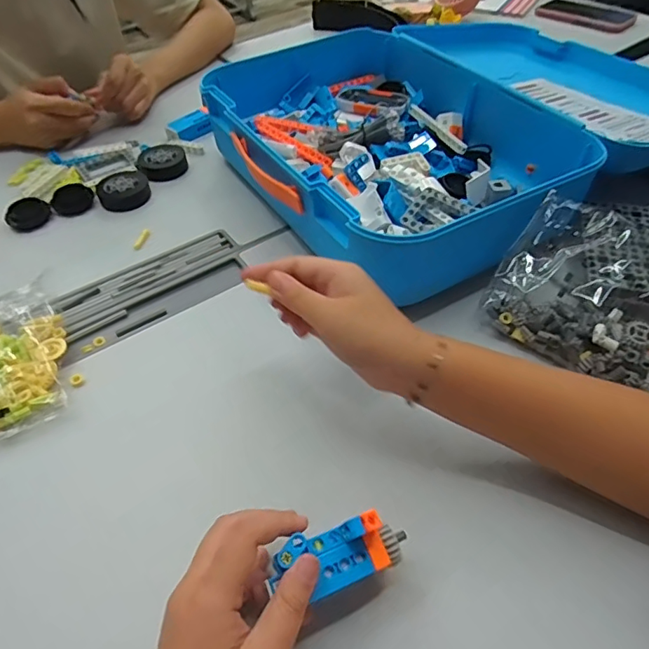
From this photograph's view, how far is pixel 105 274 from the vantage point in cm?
52.2

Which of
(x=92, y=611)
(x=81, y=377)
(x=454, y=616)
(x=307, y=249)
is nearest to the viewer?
(x=454, y=616)

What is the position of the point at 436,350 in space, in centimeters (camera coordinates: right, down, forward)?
(7.0, 1.6, 32.3)

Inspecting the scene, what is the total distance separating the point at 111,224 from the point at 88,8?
44.7 centimetres

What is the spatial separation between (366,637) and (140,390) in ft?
0.835

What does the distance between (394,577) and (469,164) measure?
1.478ft

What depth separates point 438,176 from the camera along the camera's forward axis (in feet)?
1.914

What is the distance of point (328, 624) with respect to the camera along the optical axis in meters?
0.309

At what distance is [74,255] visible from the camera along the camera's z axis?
1.781ft

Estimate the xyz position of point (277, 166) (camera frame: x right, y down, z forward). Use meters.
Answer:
(-0.044, -0.149, 0.485)

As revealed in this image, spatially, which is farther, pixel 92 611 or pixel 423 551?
pixel 92 611

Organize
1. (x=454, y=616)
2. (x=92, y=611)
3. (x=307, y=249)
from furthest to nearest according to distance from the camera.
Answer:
(x=307, y=249)
(x=92, y=611)
(x=454, y=616)

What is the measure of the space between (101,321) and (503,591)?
1.297 feet

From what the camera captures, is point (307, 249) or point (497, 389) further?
point (307, 249)

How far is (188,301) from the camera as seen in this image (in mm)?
490

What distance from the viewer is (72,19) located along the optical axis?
778mm

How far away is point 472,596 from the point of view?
0.329 m

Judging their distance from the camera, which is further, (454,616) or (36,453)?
(36,453)

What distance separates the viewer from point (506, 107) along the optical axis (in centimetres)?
56.9

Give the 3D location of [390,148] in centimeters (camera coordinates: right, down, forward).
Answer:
(7.4, -19.8, 58.0)

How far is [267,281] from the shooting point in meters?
0.348

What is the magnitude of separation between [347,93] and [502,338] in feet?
1.306

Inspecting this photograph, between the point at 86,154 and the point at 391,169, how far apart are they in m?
0.394
